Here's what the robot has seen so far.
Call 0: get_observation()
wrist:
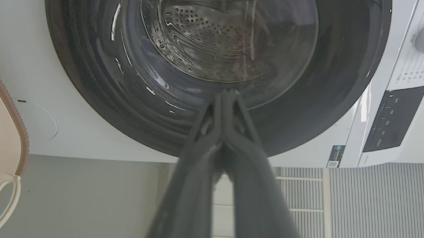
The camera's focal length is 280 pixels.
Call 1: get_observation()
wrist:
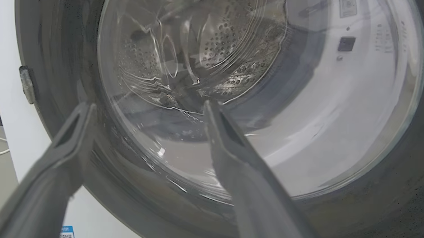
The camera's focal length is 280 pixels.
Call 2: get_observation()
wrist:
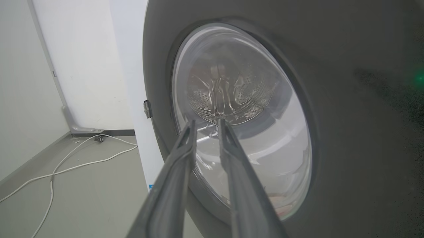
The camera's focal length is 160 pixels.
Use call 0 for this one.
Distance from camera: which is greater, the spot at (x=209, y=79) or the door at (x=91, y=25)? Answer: the spot at (x=209, y=79)
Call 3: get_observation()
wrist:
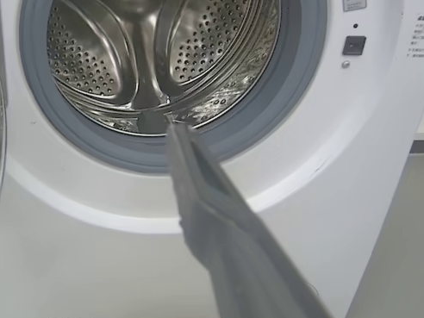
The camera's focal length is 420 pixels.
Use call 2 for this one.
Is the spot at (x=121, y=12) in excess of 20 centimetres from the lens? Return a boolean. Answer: true
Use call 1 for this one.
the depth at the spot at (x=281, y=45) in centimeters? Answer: 44.8 centimetres
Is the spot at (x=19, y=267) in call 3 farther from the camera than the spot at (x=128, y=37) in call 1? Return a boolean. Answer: true
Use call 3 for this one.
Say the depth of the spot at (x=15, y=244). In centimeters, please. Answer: 53.9 centimetres
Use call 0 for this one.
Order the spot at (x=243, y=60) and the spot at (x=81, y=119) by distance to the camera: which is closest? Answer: the spot at (x=243, y=60)
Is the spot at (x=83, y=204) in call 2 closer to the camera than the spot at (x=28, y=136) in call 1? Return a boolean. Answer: false
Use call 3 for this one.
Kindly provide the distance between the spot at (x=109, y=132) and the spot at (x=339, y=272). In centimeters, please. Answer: 39.5 centimetres
